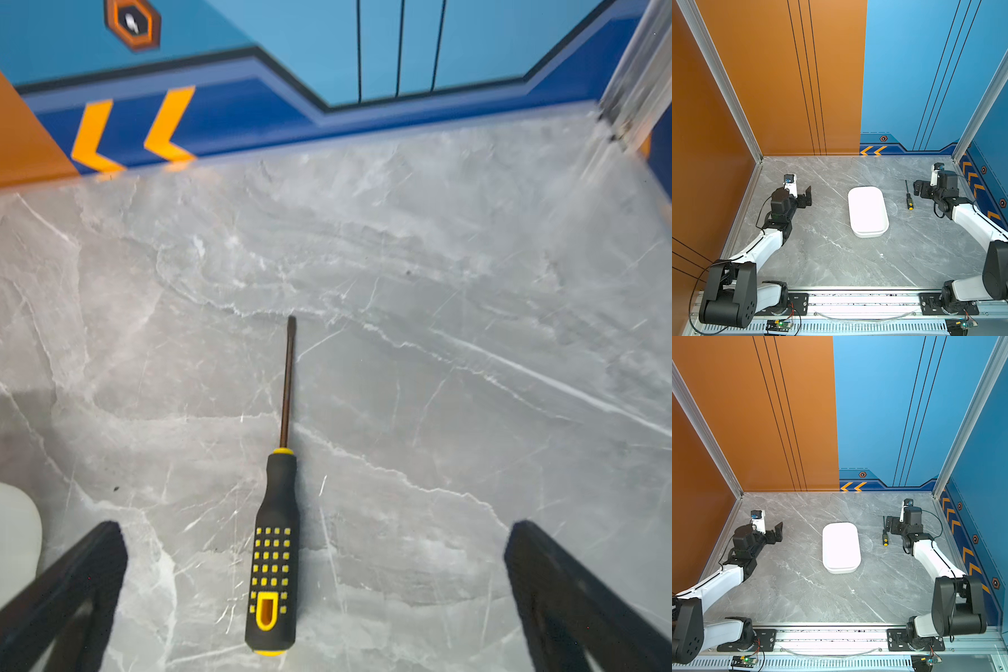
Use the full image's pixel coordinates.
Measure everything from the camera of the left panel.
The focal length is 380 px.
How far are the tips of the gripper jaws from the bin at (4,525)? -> 217 mm
